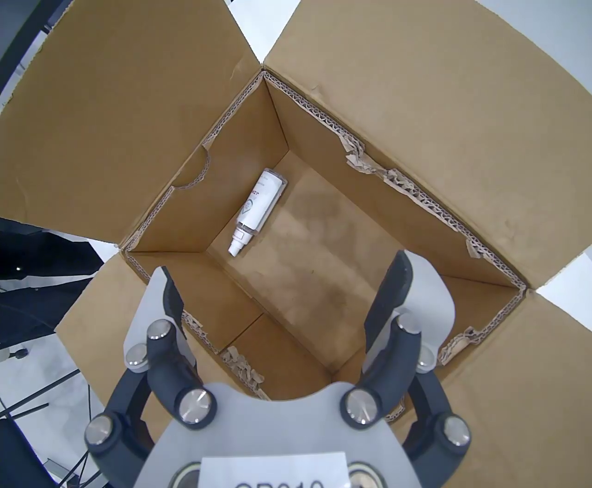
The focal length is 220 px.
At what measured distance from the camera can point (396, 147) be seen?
0.178m

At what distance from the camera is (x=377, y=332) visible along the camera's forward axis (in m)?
0.086

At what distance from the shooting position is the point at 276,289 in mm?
353

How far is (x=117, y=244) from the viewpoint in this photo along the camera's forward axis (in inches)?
8.91

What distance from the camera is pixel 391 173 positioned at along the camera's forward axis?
0.185 m

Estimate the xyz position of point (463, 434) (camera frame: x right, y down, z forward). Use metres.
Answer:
(0.049, 0.055, 0.059)

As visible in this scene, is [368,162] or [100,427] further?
[368,162]

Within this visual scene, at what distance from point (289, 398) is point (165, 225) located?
231 mm

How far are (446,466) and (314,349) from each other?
306mm

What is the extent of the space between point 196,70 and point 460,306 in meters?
0.315

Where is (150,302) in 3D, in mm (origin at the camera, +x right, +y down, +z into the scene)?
(-59, 26, 92)

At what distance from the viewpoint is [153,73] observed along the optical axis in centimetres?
16.0

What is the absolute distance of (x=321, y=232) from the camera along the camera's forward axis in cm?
34.2

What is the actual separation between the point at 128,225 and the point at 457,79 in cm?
31.4

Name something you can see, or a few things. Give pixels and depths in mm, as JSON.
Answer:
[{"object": "bottle", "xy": [256, 208], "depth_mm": 322}, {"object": "box", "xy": [416, 91], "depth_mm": 166}]

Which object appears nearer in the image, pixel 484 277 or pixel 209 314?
pixel 484 277

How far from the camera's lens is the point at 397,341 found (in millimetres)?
69

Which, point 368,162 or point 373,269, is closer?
point 368,162
